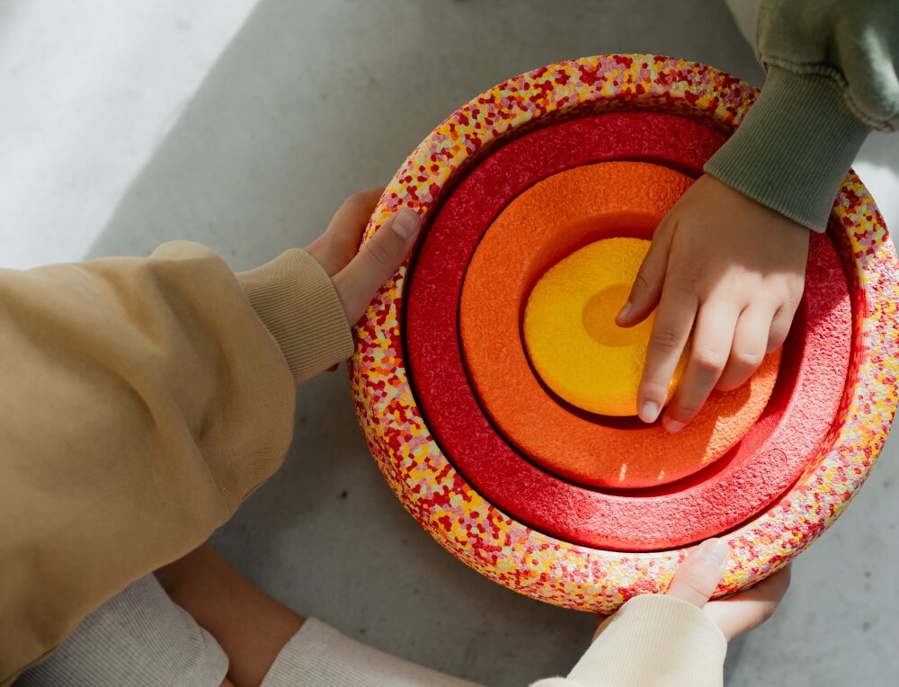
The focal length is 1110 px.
**How far back from the lens is the orange ring at (511, 370)?
Options: 21.6 inches | 37.5 inches**
21.6 inches

**Which is nearer to us in this shot, the yellow disc at (591, 328) or the spot at pixel (160, 40)?
Options: the yellow disc at (591, 328) | the spot at pixel (160, 40)**
the yellow disc at (591, 328)

**Which is the far one, the spot at pixel (511, 277) or the spot at pixel (361, 109)?
Options: the spot at pixel (511, 277) | the spot at pixel (361, 109)**
the spot at pixel (361, 109)

**What's the camera's distance to the dark red ring at (523, 476)?
Options: 84.0 inches | 10.8 inches | 21.4 inches | 42.4 inches**
21.4 inches

